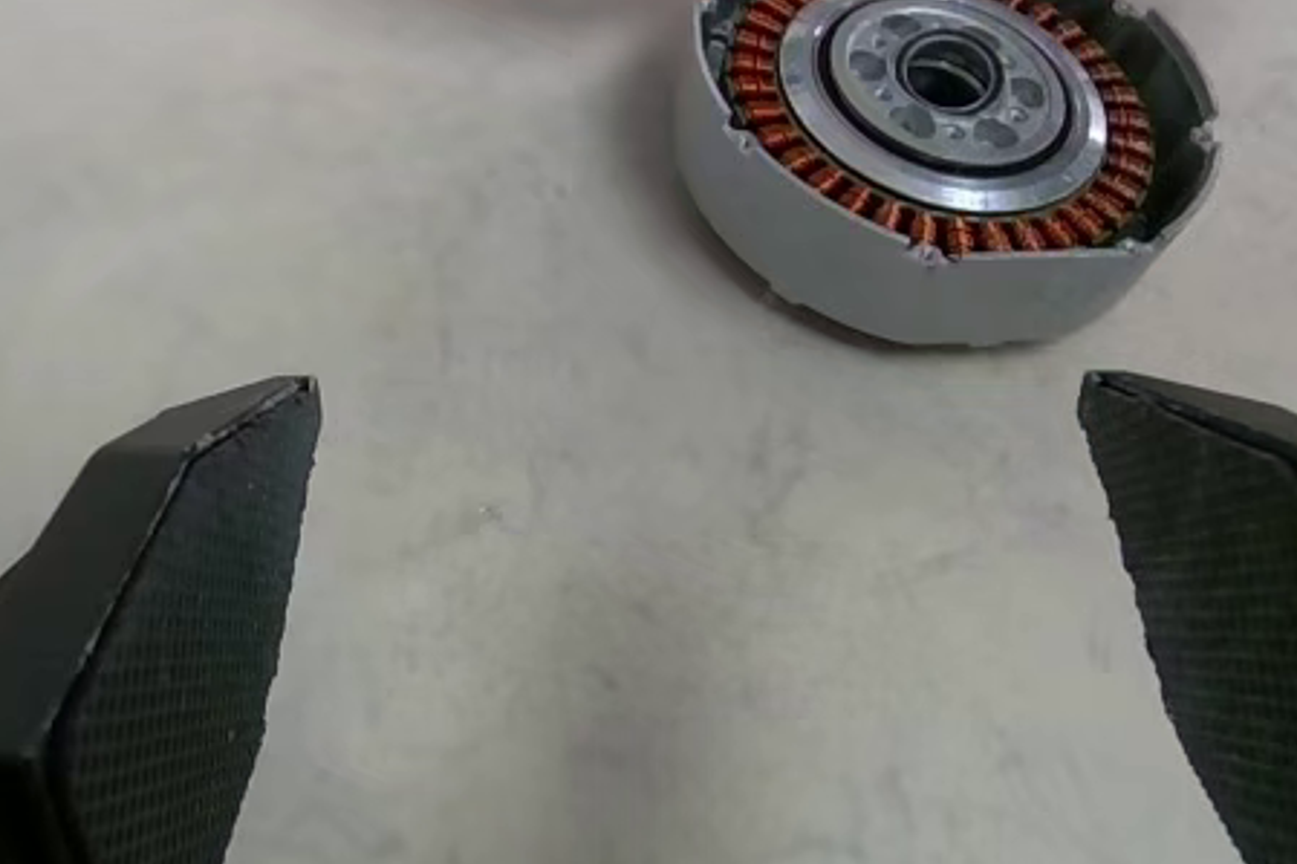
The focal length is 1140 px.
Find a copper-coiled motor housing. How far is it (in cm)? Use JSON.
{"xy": [986, 203], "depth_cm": 18.9}
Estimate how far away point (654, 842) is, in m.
0.149
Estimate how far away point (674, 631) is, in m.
0.166
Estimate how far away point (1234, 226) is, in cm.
22.8
